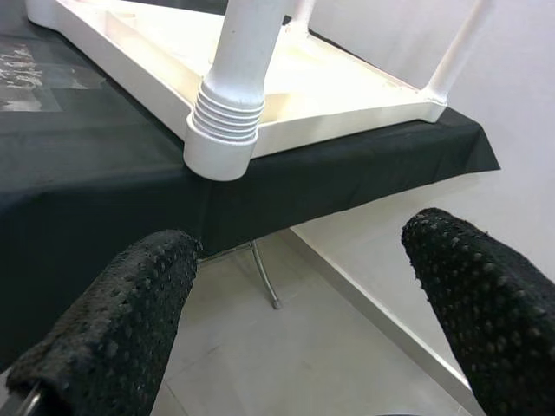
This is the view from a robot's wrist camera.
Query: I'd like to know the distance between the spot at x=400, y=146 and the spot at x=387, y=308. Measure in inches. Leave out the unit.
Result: 28.5
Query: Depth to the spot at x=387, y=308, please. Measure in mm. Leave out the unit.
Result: 1064
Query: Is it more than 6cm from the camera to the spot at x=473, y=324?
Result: yes
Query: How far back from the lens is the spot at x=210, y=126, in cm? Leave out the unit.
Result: 24.9
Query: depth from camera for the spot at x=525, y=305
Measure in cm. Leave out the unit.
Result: 6.0
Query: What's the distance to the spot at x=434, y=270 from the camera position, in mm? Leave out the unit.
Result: 86
